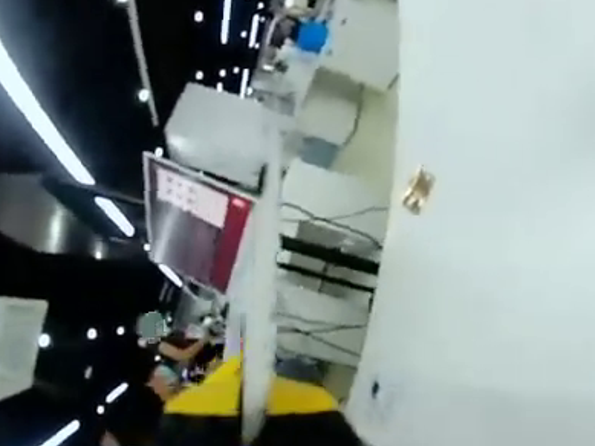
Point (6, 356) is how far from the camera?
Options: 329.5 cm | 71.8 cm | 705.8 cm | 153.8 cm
153.8 cm
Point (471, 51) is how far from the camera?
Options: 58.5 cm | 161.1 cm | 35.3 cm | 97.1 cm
35.3 cm
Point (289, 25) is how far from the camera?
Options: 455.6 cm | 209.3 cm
455.6 cm
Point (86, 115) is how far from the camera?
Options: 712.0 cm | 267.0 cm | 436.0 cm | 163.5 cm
267.0 cm
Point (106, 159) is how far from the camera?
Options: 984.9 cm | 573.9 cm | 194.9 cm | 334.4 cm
334.4 cm
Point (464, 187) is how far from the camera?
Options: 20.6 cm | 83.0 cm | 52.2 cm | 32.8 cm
32.8 cm
